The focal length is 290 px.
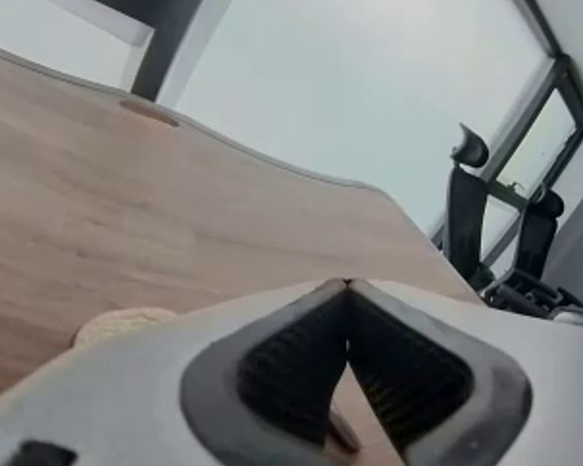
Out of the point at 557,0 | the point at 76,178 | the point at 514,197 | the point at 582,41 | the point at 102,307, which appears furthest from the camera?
the point at 514,197

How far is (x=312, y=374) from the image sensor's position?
0.096 meters

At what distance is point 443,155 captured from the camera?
133.3cm

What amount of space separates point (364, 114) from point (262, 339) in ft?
3.736

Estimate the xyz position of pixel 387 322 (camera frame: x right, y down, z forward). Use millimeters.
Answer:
(28, 28, 87)

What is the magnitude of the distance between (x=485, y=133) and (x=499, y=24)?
620 millimetres

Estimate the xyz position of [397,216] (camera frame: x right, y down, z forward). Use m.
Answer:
(0.280, -0.035, 0.748)

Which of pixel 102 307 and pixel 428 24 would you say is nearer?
pixel 102 307

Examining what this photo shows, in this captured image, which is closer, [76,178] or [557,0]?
[76,178]

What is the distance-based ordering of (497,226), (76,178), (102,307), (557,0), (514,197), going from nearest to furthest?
(102,307) < (76,178) < (557,0) < (514,197) < (497,226)

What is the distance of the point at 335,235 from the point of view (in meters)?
0.522

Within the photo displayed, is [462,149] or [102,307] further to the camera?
[462,149]

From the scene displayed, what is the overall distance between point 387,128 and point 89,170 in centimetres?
110.5

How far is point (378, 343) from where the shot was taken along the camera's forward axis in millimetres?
93

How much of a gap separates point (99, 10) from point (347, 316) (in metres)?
0.948

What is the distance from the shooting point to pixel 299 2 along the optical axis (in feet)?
2.342

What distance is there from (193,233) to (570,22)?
1634 mm

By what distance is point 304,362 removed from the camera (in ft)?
0.301

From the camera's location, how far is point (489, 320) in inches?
2.75

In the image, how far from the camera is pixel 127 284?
269 millimetres

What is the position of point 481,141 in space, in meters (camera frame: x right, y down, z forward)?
(0.910, -0.394, 1.150)

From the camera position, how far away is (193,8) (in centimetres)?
59.3

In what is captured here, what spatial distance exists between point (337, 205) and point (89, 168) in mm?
457
